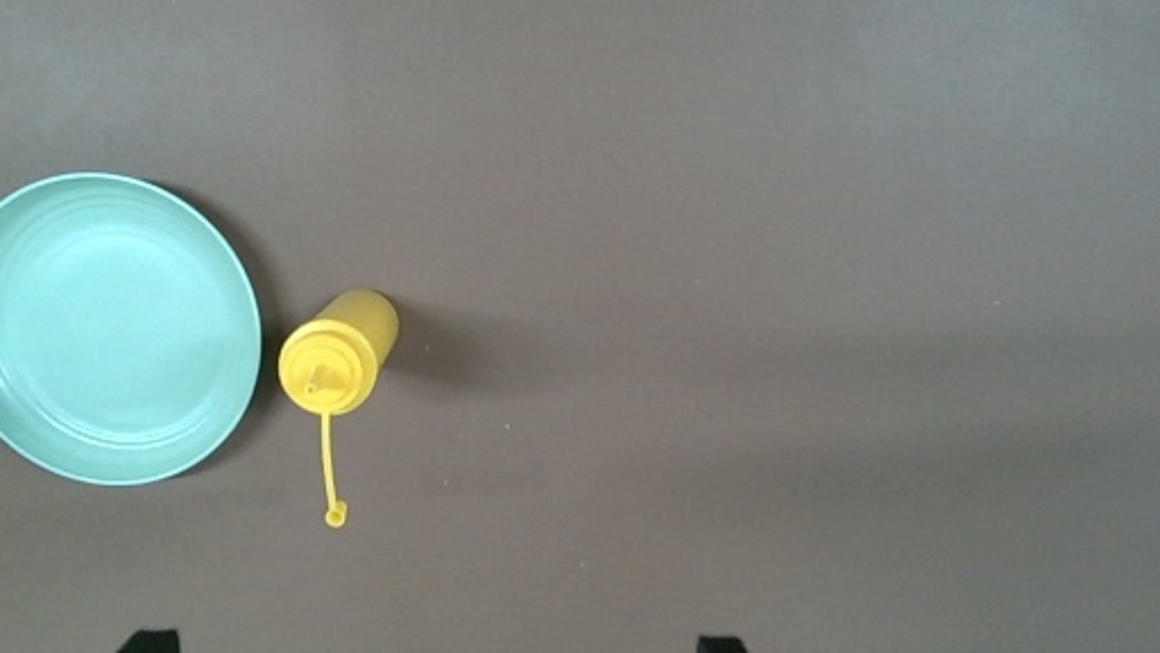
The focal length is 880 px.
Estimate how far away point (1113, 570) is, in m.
0.59
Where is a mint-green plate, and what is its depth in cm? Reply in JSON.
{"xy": [103, 325], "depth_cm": 56.3}
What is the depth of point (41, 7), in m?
0.53
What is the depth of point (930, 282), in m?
0.55
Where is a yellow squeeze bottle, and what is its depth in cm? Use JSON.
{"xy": [329, 363], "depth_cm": 41.6}
